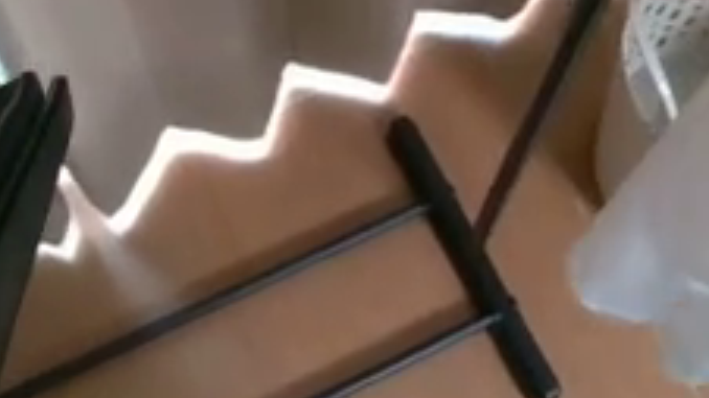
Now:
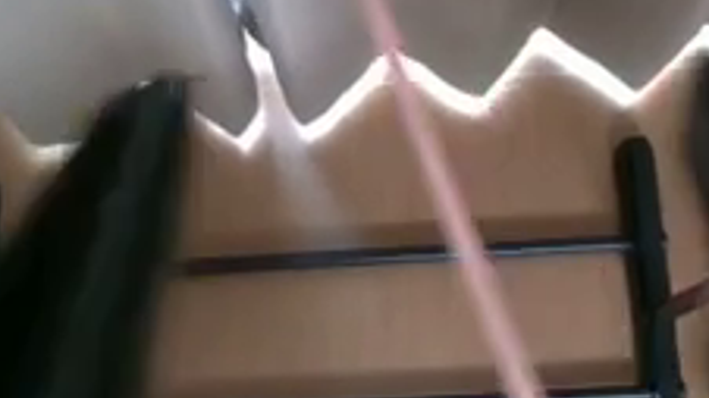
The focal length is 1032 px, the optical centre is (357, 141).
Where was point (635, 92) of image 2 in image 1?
[384, 86]
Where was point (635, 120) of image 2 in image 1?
[393, 108]
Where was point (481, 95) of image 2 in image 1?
[259, 138]
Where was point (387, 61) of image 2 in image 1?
[168, 136]
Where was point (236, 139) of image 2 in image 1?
[59, 249]
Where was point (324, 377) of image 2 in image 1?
out of view
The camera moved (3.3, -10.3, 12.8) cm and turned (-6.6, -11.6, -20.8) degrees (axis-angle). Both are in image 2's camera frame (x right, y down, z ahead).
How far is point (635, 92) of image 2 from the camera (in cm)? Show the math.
In image 1: (384, 86)
Lens distortion: small
Corrected for the turn = (384, 86) rotated by (6.6, 11.6, 20.8) degrees = (635, 17)
Shift in y = 17 - 92 = -75 px
Pixels from centre = 17 - 141 = -124 px
Depth = (focal length · move down - pixels from centre · move ahead) / shift = (1032 · (-10.3) - (-124) · 12.8) / (-75) = (-10629.6 - (-1587.2)) / (-75) = -9042.4 / (-75) = 120.6 cm
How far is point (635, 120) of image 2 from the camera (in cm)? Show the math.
In image 1: (393, 108)
Lens distortion: small
Corrected for the turn = (393, 108) rotated by (6.6, 11.6, 20.8) degrees = (635, 42)
Shift in y = 42 - 120 = -78 px
Pixels from centre = 42 - 141 = -99 px
Depth = (focal length · move down - pixels from centre · move ahead) / shift = (1032 · (-10.3) - (-99) · 12.8) / (-78) = (-10629.6 - (-1267.2)) / (-78) = -9362.4 / (-78) = 120.0 cm
